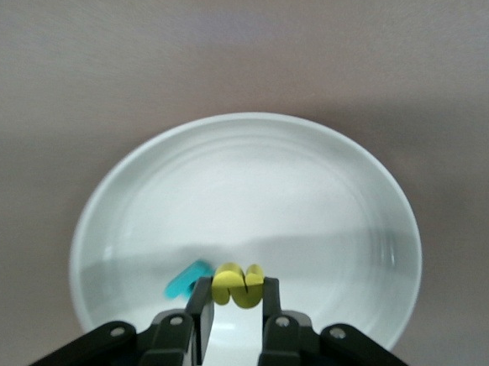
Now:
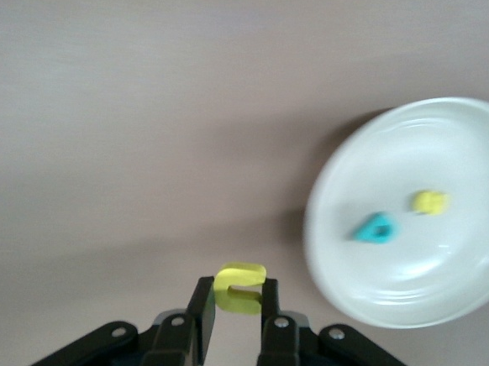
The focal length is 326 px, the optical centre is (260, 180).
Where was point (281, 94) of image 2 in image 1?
[42, 86]
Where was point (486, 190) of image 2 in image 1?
[349, 247]
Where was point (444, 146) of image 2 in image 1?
[285, 181]
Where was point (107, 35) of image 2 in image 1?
out of view
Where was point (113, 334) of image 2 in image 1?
on the gripper
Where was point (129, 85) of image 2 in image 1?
out of view
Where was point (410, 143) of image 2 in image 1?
[233, 172]
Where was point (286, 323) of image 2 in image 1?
on the gripper
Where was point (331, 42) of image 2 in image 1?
[110, 16]
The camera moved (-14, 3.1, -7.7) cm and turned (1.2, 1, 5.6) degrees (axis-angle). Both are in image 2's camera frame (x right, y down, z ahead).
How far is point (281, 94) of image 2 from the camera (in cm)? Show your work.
Same point in image 1: (42, 86)
Lens distortion: small
Without the rotation = (42, 86) rotated by (-1.2, -1, -5.6) degrees = (27, 114)
Disparity in x = 27 - 281 = -254 px
Pixels from centre = 27 - 260 = -233 px
Depth = (focal length * move right - pixels from centre * move ahead) / disparity = (326 * (-14) - (-233) * (-7.7)) / (-254) = (-4564 - 1794.1) / (-254) = -6358.1 / (-254) = 25.0 cm
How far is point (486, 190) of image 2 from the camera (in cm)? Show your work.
Same point in image 1: (349, 247)
Lens distortion: small
Without the rotation = (349, 247) rotated by (-1.2, -1, -5.6) degrees = (350, 245)
Disparity in x = 350 - 486 = -136 px
Pixels from centre = 350 - 260 = 90 px
Depth = (focal length * move right - pixels from centre * move ahead) / disparity = (326 * (-14) - 90 * (-7.7)) / (-136) = (-4564 - (-693)) / (-136) = -3871 / (-136) = 28.5 cm
